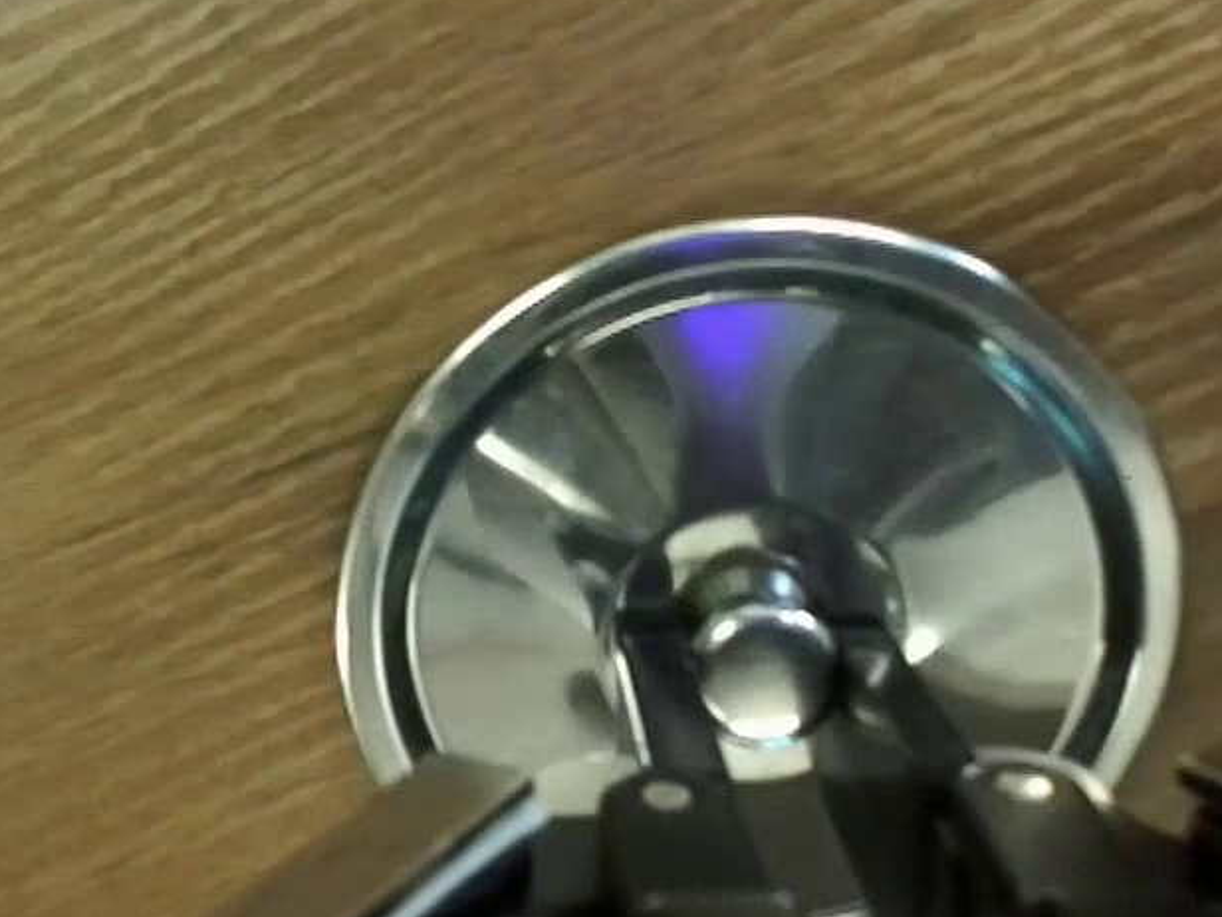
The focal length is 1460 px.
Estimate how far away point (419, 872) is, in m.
0.111
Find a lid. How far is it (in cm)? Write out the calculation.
Location: (800, 370)
Edge pixels: (362, 499), (1169, 499)
Apparent size = 1169 - 362 = 807 px
True size ≈ 9.3 cm
Depth = focal length · true size / apparent size = 1460 · 9.3 / 807 = 16.8 cm
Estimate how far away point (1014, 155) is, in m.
0.157
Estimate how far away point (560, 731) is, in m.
0.179
